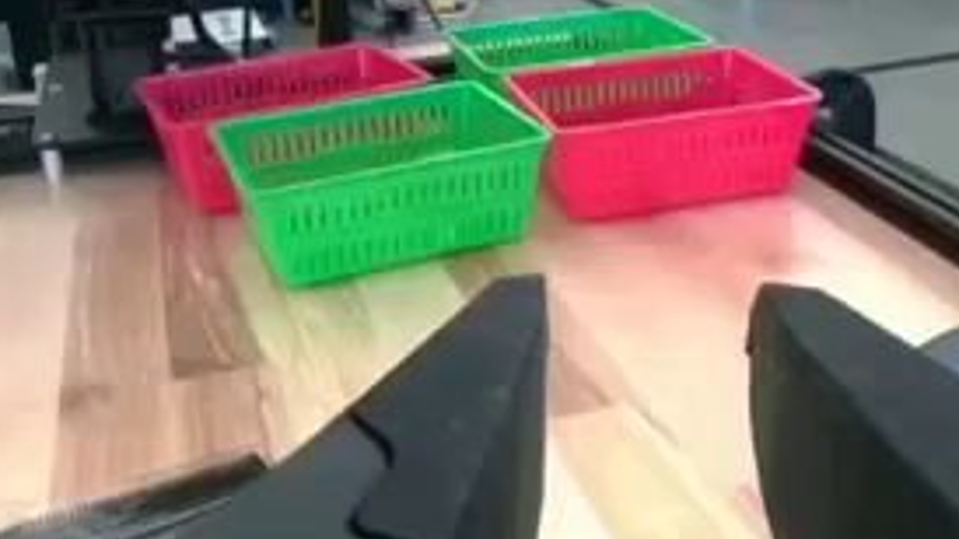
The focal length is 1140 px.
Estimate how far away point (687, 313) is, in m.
0.509
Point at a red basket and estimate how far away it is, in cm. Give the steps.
Position in the image: (684, 124)
Endpoints: (551, 146), (812, 113)
Span in the image = √((812 − 551)² + (146 − 113)²) = 263 px
Actual span ≈ 14.4 cm
Depth = focal length × actual span ÷ span in the image = 1140 × 14.4 ÷ 263 = 62.4 cm
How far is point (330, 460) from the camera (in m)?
0.068
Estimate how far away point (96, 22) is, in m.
0.699
